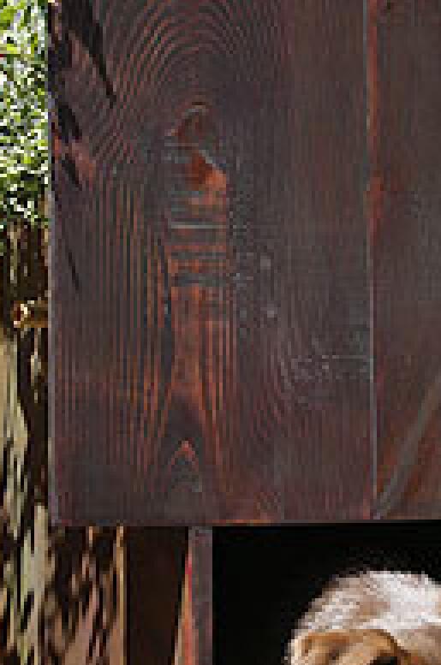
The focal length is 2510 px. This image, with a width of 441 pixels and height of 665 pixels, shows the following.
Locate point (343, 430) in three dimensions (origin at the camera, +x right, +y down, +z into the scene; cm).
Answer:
(23, 18, 473)

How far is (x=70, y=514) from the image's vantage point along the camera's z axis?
4.41m

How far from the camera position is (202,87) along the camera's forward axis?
4.61 metres

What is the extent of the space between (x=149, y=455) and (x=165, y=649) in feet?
1.19

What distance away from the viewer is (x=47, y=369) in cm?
480

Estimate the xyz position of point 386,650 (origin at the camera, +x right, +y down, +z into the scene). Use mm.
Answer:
(296, 568, 4467)

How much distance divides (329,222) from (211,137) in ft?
0.95

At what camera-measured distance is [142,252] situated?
454 centimetres

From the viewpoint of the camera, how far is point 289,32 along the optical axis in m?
4.69

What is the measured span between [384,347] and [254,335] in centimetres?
29

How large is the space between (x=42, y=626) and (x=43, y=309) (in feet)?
2.08

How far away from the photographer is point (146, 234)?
14.9 feet

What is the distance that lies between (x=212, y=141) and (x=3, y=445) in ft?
2.86

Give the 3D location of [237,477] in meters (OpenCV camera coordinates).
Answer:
(0.03, 0.27, 4.60)

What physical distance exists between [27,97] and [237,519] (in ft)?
3.29

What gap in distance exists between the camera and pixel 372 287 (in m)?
4.77

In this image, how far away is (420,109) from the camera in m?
4.85

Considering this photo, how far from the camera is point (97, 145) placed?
451 cm
